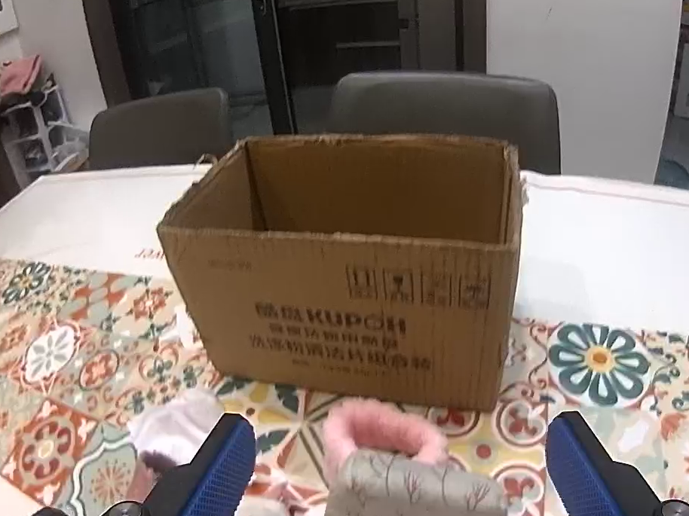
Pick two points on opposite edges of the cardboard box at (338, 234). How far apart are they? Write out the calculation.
Real size ≈ 20.3 cm
Edges: (324, 389), (348, 136)
Apparent size = √((348 - 324)² + (389 - 136)²) = 254 px
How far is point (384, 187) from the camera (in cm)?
38.4
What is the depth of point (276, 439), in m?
0.327
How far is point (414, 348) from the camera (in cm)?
29.6
